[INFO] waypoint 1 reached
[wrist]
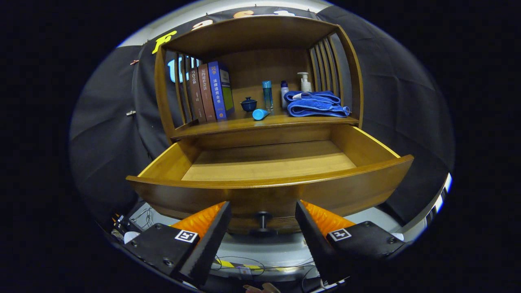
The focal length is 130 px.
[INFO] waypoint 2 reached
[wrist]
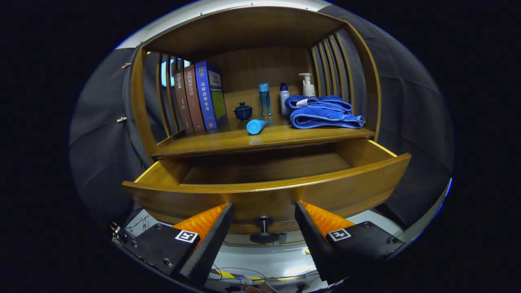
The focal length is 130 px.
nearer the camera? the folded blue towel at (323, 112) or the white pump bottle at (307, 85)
The folded blue towel
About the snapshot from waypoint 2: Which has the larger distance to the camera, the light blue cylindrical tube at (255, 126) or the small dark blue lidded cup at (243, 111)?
The small dark blue lidded cup
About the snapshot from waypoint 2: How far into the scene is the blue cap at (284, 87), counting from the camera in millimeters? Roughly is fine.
423 millimetres
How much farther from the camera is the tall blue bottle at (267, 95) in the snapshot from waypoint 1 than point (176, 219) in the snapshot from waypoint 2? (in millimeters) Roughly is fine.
355 millimetres
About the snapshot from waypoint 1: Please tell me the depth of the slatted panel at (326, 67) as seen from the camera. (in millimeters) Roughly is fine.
367 millimetres
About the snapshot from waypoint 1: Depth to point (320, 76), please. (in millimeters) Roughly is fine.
450 millimetres
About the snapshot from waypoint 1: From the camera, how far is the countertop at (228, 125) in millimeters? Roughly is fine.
355 millimetres
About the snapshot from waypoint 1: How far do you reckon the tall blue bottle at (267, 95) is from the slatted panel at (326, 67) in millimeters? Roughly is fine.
281 millimetres
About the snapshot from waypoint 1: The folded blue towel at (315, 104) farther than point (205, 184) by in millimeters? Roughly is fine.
184 millimetres
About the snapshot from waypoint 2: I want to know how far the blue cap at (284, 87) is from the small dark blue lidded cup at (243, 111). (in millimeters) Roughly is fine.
182 millimetres
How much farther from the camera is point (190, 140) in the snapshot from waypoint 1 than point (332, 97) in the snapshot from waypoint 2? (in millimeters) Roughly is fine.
106 millimetres
